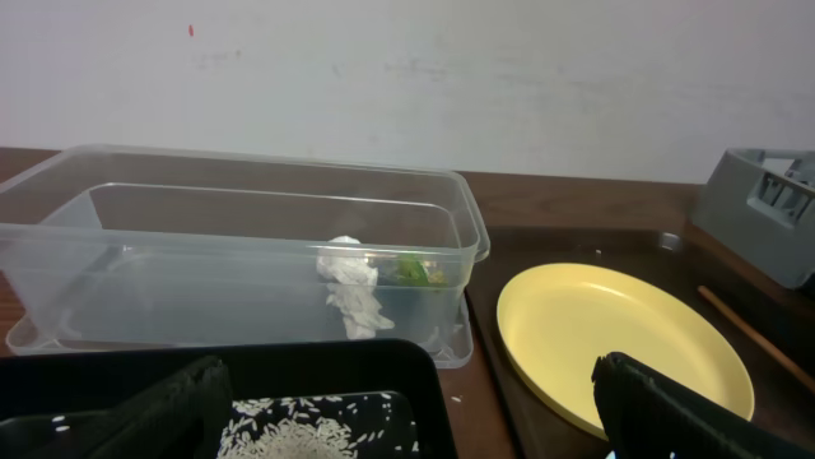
### Side of the plate @ (581, 311) with respect to the end effector: left or right?
Right.

### Would the hand remain short of the plate @ (581, 311) following a 0.52 m forward move along its axis? Yes or no?
No.

### Is the chopstick @ (762, 342) leftward or rightward of the gripper?
Right.

